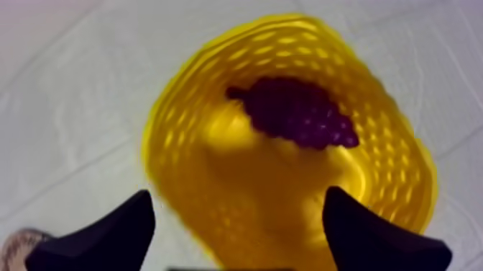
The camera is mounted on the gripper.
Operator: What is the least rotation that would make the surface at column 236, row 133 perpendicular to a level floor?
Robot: 89°
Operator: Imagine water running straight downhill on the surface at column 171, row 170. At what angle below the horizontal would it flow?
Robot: 81°
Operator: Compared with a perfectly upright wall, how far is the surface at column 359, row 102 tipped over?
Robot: 17°
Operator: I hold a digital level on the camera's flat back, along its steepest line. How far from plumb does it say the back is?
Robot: 83°
